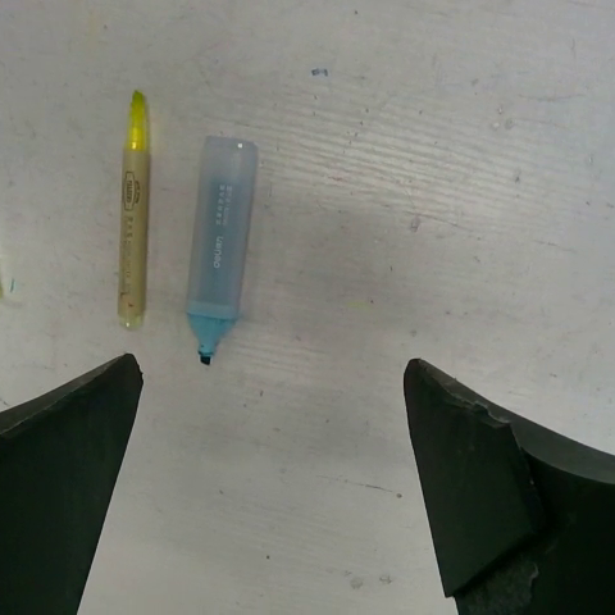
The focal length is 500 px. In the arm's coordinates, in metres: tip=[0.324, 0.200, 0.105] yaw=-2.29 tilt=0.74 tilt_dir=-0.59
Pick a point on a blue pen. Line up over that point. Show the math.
Blue pen: pixel (229, 159)
Spot straight below the gripper: (300, 321)
Gap right in the picture ≈ -0.030 m
Gap up in the picture ≈ 0.072 m
Picture right, in the arm's axes = (cos(yaw), sin(yaw)) = (cos(-2.29), sin(-2.29)) = (-0.659, -0.752)
Picture up, in the arm's axes = (-sin(yaw), cos(yaw)) = (0.752, -0.659)
Move = gap right × picture right + gap up × picture up = -0.030 × (-0.659, -0.752) + 0.072 × (0.752, -0.659) = (0.074, -0.025) m
Target = tip + move = (0.324, 0.200) + (0.074, -0.025) = (0.398, 0.175) m
Length of the move = √(0.074² + (-0.025)²) = 0.078 m
Already lined up (within 0.02 m)? 0.078 ≥ 0.02, so no
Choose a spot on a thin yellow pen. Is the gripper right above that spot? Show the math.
Thin yellow pen: pixel (135, 153)
Spot straight below the gripper: (300, 321)
Gap right in the picture ≈ -0.072 m
Gap up in the picture ≈ 0.076 m
Picture right, in the arm's axes = (cos(yaw), sin(yaw)) = (cos(-2.29), sin(-2.29)) = (-0.659, -0.752)
Picture up, in the arm's axes = (-sin(yaw), cos(yaw)) = (0.752, -0.659)
Move = gap right × picture right + gap up × picture up = -0.072 × (-0.659, -0.752) + 0.076 × (0.752, -0.659) = (0.105, 0.004) m
Target = tip + move = (0.324, 0.200) + (0.105, 0.004) = (0.429, 0.204) m
Length of the move = √(0.105² + 0.004²) = 0.105 m
Lined up (within 0.02 m)? 0.105 ≥ 0.02, so no
